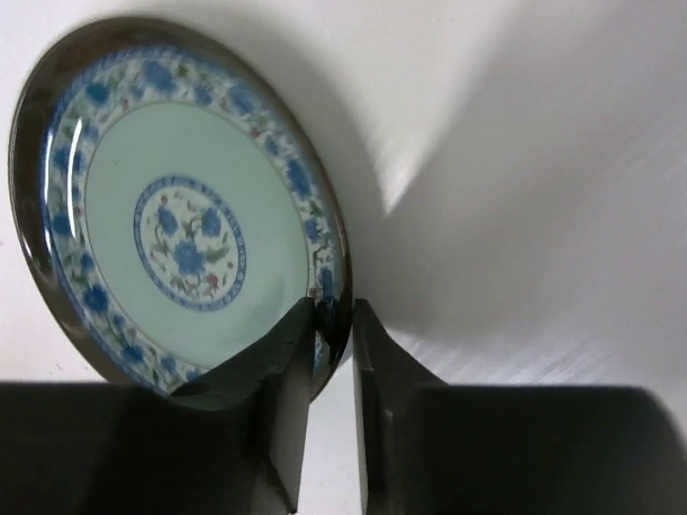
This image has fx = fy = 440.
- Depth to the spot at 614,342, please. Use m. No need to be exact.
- 0.12 m
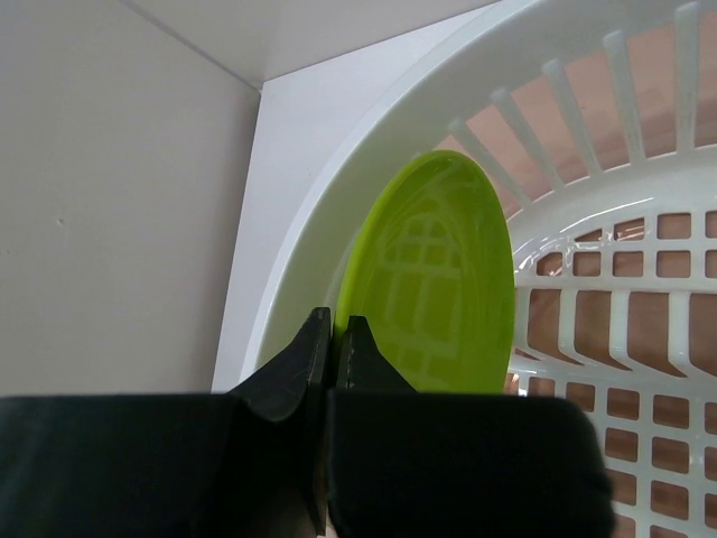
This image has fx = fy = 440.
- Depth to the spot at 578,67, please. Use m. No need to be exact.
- 0.17 m
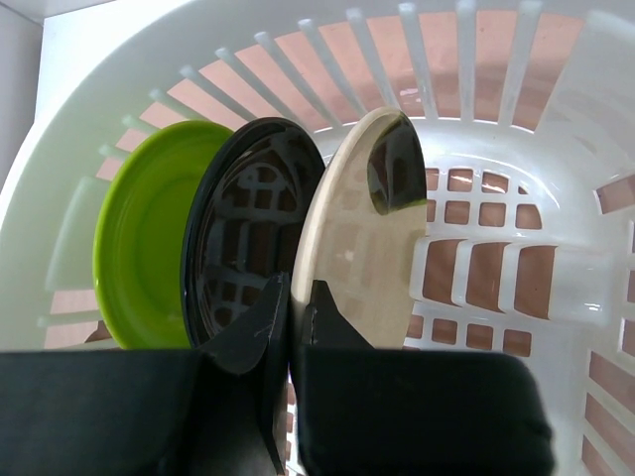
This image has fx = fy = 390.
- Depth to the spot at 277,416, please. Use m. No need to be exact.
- 0.09 m
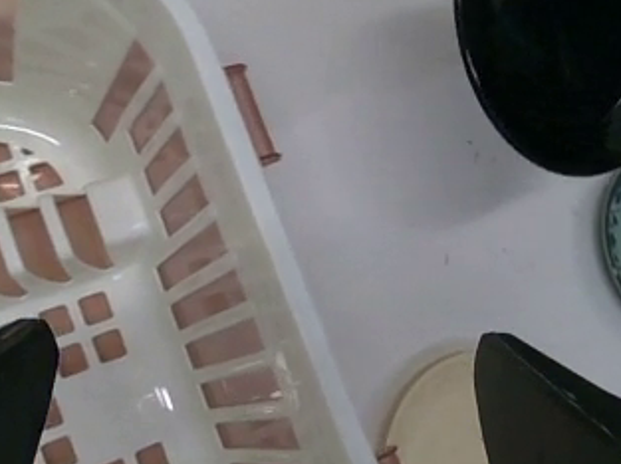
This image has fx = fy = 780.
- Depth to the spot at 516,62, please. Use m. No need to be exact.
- 0.34 m
